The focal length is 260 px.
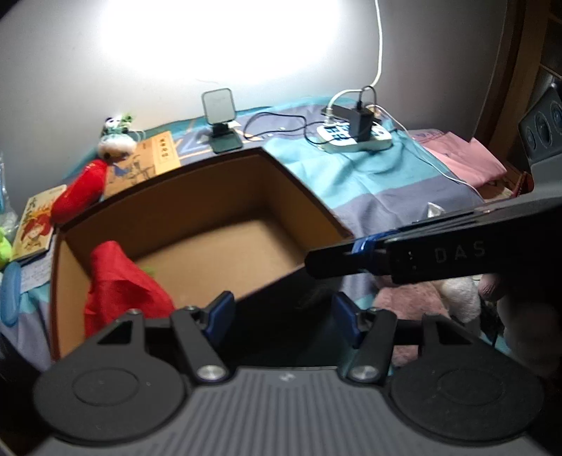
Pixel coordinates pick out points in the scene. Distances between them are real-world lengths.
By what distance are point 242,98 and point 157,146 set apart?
10.25 inches

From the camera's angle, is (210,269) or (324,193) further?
(324,193)

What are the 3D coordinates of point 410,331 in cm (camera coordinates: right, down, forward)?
(4.7, 3.9, 9.0)

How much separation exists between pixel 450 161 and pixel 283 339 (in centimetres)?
69.3

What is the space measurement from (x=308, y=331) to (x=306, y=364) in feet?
0.13

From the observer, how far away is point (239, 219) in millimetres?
407

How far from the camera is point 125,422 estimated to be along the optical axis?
0.03 meters

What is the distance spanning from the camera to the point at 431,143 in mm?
778

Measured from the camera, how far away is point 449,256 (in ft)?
0.26

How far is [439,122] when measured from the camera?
3.316 feet

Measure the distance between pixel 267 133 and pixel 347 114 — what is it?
0.24 metres

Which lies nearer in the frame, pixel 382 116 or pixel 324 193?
pixel 324 193

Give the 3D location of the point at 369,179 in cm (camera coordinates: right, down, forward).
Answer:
(15.1, -10.3, 47.6)

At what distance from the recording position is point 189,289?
0.32 meters

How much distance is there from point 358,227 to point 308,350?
0.20 m

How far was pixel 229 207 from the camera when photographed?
0.40 m

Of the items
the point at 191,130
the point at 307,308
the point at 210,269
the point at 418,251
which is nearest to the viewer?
the point at 418,251

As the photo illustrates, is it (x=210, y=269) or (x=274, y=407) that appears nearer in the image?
(x=274, y=407)

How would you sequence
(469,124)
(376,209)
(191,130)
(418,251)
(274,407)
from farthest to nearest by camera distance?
(469,124), (191,130), (376,209), (418,251), (274,407)

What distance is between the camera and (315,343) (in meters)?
0.27

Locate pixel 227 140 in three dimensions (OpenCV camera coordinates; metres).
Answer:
(-0.144, -0.215, 0.570)

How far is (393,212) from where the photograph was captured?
0.42 meters

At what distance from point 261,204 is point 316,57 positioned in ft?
1.68
